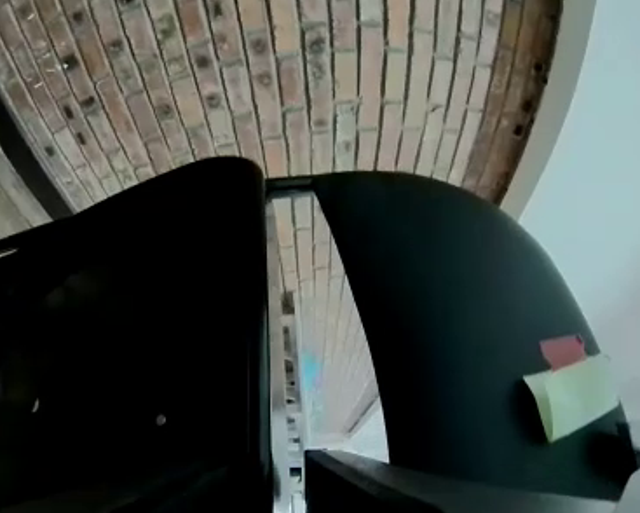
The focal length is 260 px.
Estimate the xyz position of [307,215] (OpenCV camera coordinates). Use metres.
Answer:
(-0.035, -0.123, 0.809)

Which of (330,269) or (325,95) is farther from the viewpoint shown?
(330,269)

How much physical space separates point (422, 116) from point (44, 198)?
3.454 feet

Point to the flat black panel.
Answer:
[102, 405]

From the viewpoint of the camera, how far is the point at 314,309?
1.139 m

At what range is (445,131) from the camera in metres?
0.689

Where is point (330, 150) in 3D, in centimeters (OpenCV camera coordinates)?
(3.1, -26.9, 68.6)

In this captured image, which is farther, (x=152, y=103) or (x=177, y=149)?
(x=177, y=149)

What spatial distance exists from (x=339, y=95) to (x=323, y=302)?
30.23 inches

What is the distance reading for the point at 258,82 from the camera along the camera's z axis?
0.545 meters

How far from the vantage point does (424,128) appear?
67.7cm

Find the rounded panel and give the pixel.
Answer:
(449,320)

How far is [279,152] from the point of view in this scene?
666 millimetres

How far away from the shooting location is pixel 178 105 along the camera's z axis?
53.3 cm

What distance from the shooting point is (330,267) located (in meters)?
0.978

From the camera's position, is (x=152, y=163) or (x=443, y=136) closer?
(x=152, y=163)

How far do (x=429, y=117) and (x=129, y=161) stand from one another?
75.9 centimetres

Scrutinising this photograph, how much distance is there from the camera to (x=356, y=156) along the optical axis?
70.7cm

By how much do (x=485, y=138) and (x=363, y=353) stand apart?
122.8 cm
